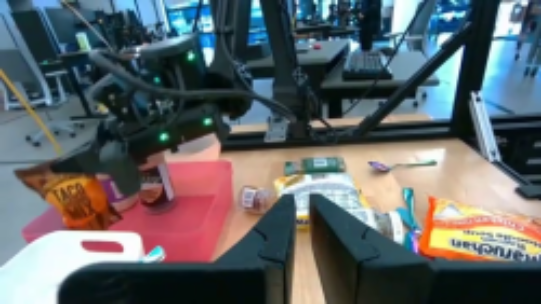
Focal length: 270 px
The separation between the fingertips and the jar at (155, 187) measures 39.8cm.
